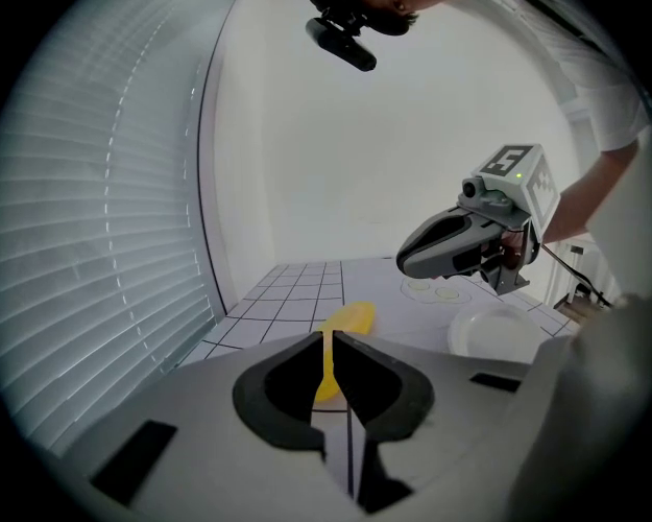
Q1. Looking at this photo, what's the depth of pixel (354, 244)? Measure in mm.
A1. Somewhere near 525 mm.

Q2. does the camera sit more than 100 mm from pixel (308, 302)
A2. yep

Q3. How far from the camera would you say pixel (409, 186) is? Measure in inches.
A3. Close to 18.1 in.

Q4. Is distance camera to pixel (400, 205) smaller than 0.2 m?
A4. nope

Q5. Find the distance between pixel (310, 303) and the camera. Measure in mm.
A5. About 290 mm.

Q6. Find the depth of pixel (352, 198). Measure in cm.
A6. Close to 48.6 cm.

